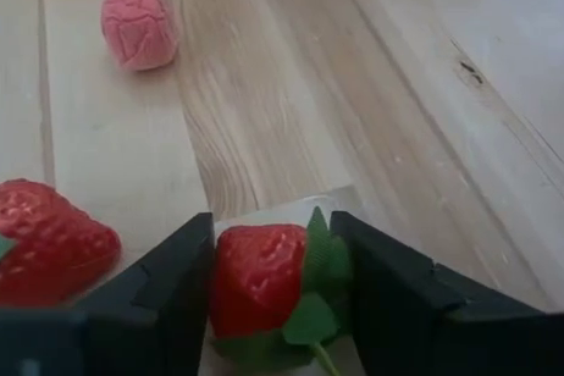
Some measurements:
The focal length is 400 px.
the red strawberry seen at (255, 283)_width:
20 mm
